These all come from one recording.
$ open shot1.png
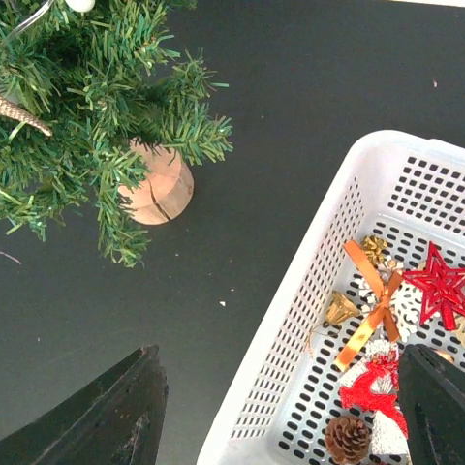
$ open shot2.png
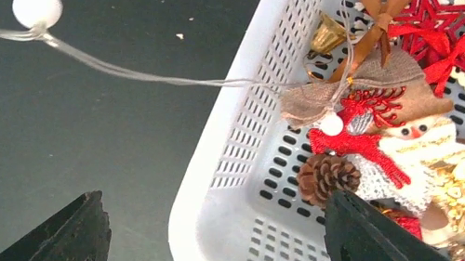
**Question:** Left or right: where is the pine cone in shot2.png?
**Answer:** Right

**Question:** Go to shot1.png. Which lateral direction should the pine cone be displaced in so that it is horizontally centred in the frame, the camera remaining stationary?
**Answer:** Left

